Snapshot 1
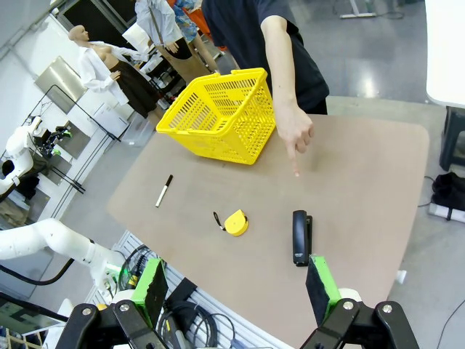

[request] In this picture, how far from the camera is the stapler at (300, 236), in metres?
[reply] 0.53 m
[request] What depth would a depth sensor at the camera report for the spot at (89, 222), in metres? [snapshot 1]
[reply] 3.18 m
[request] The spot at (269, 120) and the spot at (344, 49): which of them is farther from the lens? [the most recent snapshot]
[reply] the spot at (344, 49)
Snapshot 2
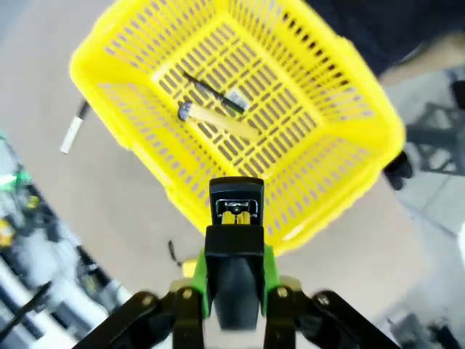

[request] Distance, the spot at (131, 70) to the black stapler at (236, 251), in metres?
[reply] 0.37 m
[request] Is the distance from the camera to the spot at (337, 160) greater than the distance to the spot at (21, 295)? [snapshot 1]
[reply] no
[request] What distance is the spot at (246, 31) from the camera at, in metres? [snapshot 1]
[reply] 0.82 m
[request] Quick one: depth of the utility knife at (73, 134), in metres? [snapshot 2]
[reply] 0.47 m
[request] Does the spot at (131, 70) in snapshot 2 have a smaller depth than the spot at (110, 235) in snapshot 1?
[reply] yes
